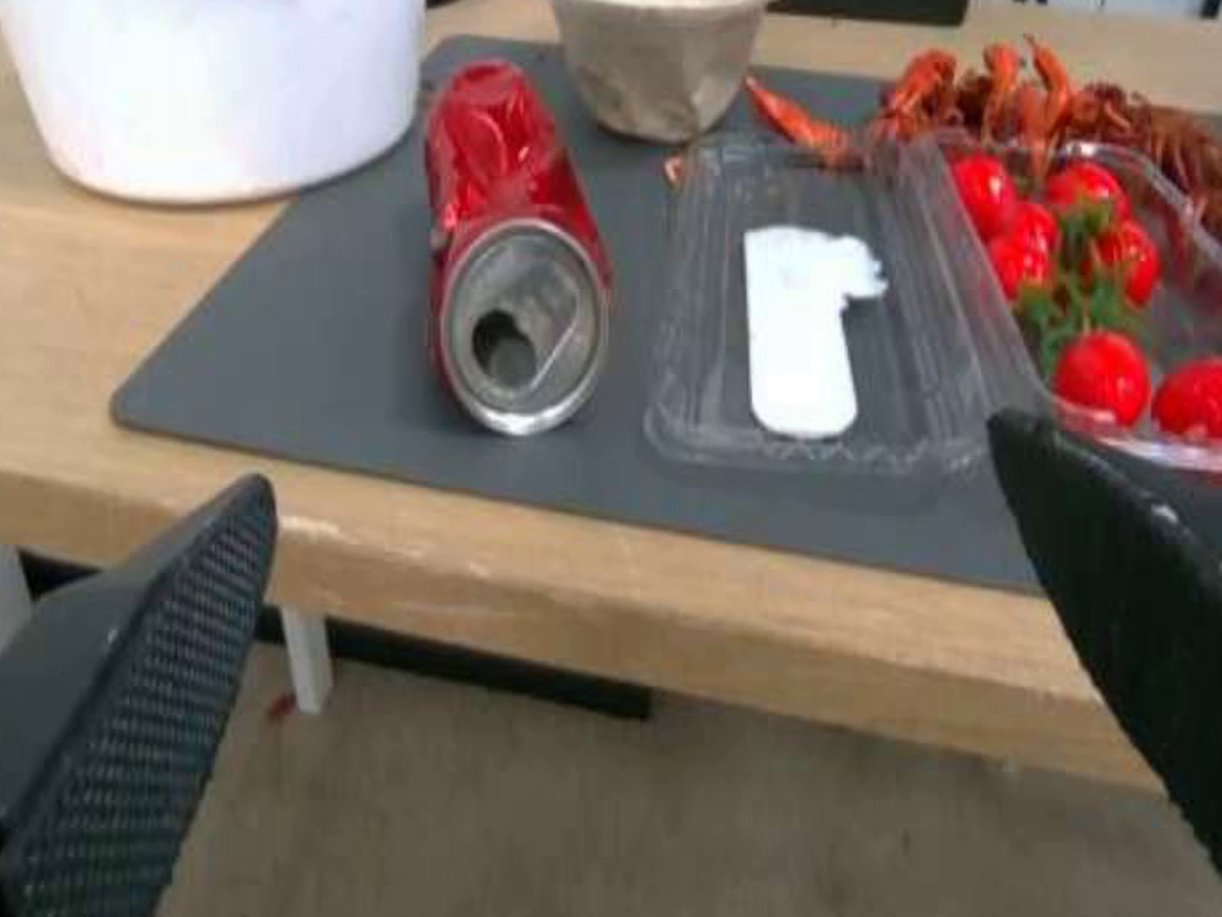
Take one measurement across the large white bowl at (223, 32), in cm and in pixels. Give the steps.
True size ≈ 18.5 cm
Edge pixels: (9, 46), (423, 20)
Size in the image = sqrt((423 - 9)^2 + (46 - 20)^2) = 415 px
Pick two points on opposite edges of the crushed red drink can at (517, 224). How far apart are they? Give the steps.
True size ≈ 13.0 cm
Edge pixels: (514, 67), (522, 434)
Size in the image = sqrt((522 - 514)^2 + (434 - 67)^2) = 367 px
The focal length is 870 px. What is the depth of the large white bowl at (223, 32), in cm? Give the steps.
Depth = focal length * true size / size in the image = 870 * 18.5 / 415 = 38.8 cm
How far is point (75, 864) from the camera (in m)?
0.076
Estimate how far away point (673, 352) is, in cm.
29.9
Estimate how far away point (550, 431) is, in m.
0.284
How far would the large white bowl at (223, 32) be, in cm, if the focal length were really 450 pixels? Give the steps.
Depth = focal length * true size / size in the image = 450 * 18.5 / 415 = 20.1 cm
